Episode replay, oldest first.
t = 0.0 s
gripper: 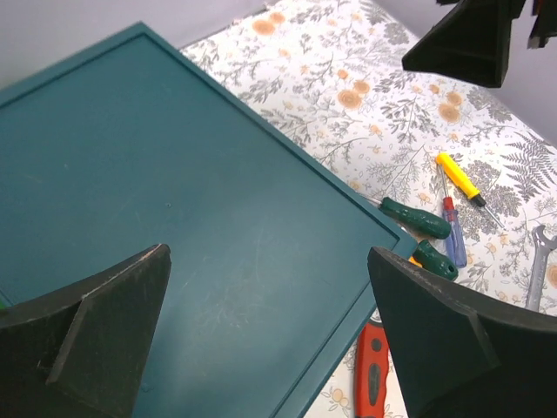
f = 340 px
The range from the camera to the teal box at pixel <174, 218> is 0.251m.
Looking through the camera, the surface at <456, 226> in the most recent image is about 0.472m away.
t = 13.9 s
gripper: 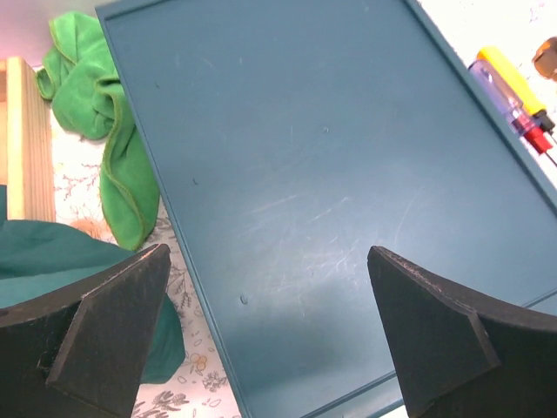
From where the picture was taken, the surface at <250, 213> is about 0.211m away.
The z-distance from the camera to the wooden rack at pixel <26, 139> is 0.354m.
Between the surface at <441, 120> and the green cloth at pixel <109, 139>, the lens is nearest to the surface at <441, 120>.
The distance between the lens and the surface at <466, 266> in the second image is 0.201m.
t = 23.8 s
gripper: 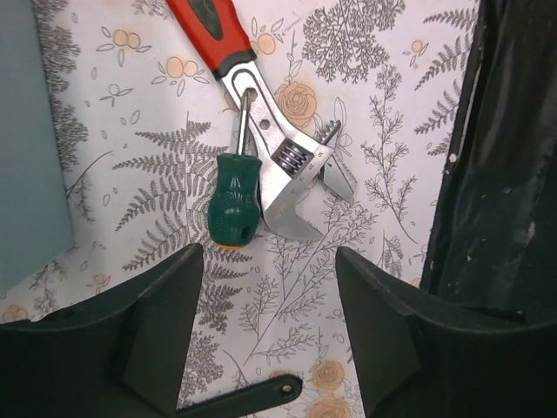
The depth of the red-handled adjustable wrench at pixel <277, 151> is 0.225m.
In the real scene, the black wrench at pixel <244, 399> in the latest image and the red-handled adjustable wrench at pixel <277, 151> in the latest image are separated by 0.195m, point to point.
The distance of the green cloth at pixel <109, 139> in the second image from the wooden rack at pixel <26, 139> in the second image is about 0.090m.
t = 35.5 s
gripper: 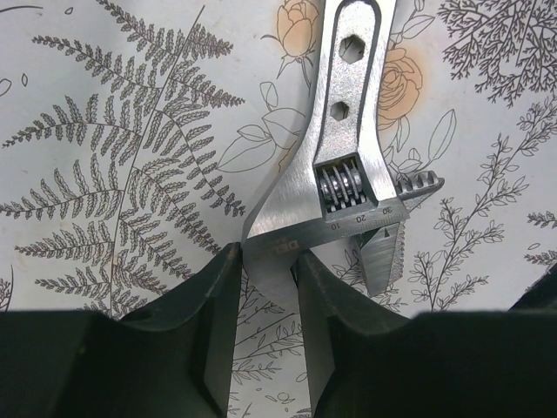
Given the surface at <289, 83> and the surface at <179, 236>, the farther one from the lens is the surface at <179, 236>.
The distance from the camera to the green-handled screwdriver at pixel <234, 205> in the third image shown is 0.210m.
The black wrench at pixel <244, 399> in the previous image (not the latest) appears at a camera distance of 0.270m.
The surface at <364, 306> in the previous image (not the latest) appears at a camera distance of 0.106m.
